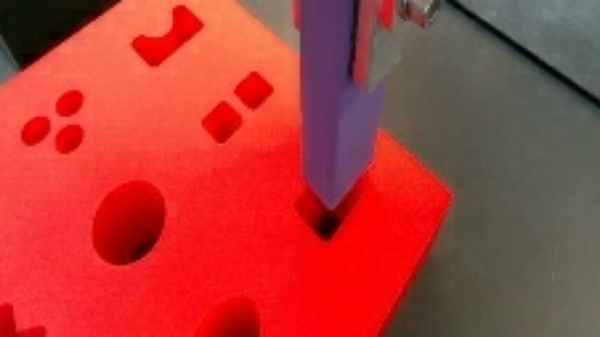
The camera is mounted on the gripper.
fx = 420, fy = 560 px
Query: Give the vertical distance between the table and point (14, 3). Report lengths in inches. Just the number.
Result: 2.1
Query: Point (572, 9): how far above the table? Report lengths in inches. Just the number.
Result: 1.2
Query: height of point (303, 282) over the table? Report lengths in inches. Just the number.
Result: 1.9
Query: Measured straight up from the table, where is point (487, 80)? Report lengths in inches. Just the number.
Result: 0.0
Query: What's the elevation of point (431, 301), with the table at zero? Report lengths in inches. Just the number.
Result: 0.0
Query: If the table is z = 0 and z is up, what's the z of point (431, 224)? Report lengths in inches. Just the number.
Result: 1.9
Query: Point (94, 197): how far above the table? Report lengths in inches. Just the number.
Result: 2.0
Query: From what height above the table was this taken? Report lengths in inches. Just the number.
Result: 9.3
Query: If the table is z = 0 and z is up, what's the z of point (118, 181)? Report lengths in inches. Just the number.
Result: 2.0
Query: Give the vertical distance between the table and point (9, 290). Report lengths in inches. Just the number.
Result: 2.0
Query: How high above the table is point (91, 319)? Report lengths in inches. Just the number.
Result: 2.0
